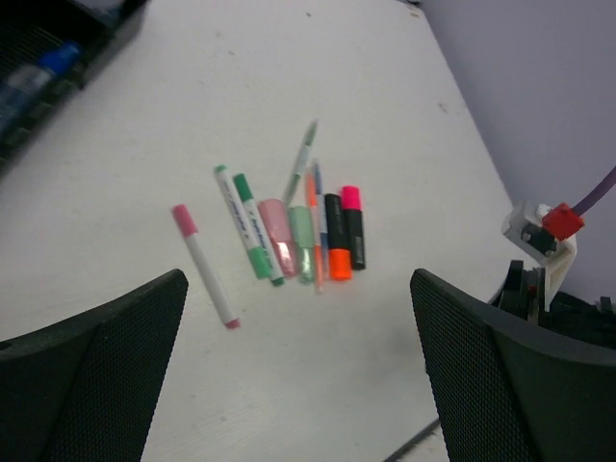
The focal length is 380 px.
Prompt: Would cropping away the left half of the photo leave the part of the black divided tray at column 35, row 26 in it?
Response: No

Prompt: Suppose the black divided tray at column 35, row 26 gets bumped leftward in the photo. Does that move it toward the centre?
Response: No

